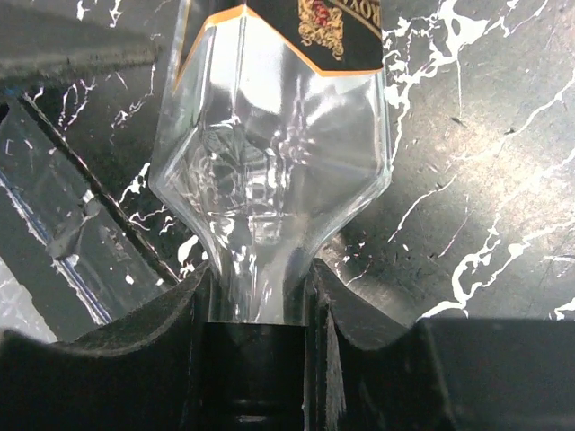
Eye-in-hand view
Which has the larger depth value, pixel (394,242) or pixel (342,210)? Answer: Pixel (394,242)
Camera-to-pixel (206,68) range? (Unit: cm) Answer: 11 centimetres
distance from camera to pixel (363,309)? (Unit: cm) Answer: 9 centimetres
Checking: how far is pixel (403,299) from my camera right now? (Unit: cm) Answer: 23 centimetres
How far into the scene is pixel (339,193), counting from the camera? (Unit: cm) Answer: 12 centimetres
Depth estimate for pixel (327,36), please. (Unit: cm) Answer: 12 centimetres
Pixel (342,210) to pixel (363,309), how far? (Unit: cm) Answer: 4 centimetres
